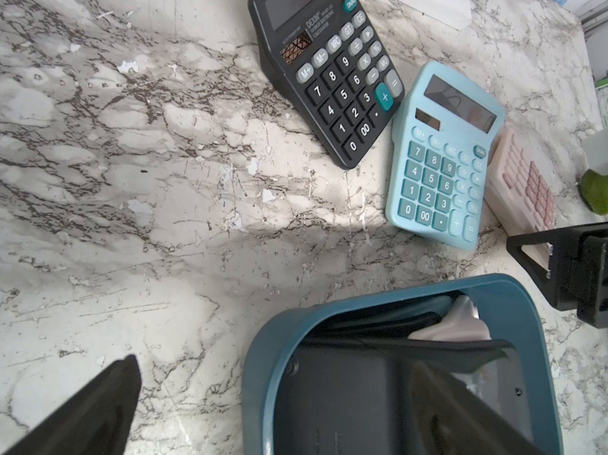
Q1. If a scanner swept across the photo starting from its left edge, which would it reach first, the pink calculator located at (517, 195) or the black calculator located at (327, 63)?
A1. the black calculator

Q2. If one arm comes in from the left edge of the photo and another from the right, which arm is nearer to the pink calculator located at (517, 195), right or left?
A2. right

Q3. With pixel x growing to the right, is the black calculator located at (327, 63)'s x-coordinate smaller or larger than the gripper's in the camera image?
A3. larger

